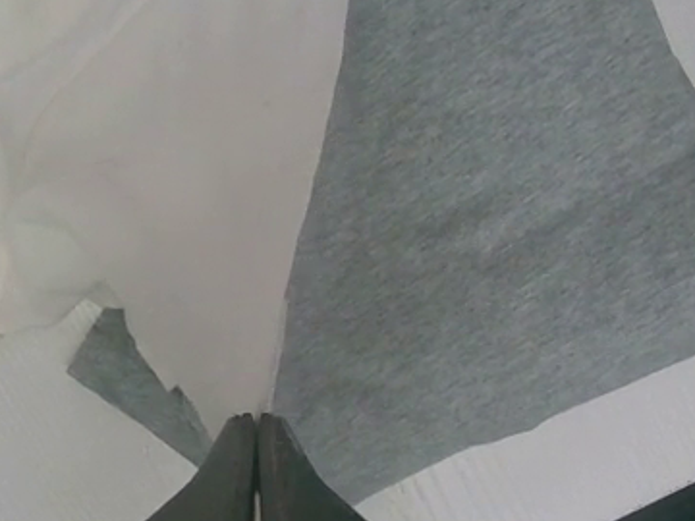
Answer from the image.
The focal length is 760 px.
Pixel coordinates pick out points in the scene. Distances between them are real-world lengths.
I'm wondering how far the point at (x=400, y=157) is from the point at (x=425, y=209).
2.1 cm
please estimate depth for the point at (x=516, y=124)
28.5 cm
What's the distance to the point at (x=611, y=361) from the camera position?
29.7 cm
